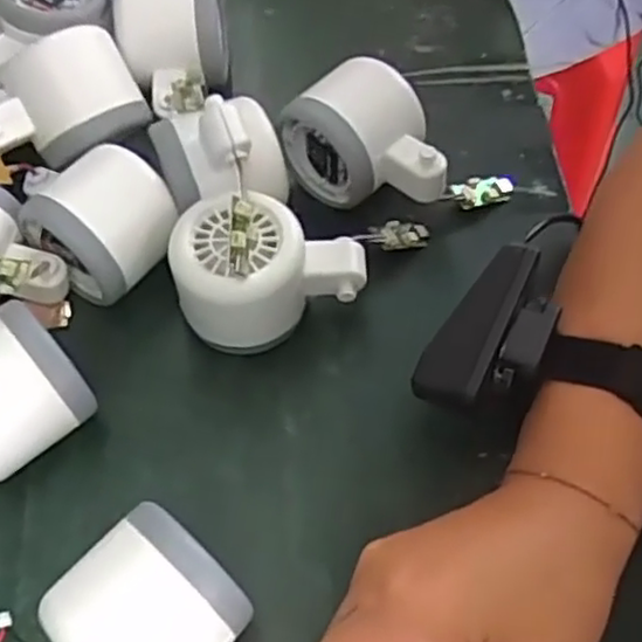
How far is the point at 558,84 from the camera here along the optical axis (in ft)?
2.871

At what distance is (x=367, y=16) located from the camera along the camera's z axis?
0.474 meters

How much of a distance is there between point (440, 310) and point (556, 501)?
0.130 metres

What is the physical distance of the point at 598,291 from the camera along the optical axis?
0.335m

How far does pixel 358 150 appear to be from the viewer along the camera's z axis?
0.367 meters

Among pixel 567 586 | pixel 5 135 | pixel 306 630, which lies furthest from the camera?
pixel 5 135

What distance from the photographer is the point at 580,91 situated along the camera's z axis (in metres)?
0.883

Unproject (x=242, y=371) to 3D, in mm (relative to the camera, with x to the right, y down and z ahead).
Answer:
(-36, 23, 362)

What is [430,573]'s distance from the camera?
25.5 cm

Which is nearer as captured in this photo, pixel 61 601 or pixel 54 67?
pixel 61 601

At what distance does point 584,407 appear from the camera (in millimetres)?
292

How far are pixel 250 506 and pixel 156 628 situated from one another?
0.082 m

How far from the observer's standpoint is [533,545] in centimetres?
26.4

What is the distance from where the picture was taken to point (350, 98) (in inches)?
14.62

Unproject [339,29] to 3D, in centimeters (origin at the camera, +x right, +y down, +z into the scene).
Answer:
(1.1, -17.3, 47.0)

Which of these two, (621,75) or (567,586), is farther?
(621,75)

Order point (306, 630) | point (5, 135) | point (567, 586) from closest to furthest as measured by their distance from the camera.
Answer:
point (567, 586), point (306, 630), point (5, 135)

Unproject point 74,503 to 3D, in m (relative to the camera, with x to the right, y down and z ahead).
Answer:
(-0.104, 0.077, 0.332)

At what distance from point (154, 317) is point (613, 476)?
8.29 inches

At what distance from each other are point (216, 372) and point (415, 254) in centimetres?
11.6

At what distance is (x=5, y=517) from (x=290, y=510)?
12.0 centimetres

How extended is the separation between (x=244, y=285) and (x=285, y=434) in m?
0.069
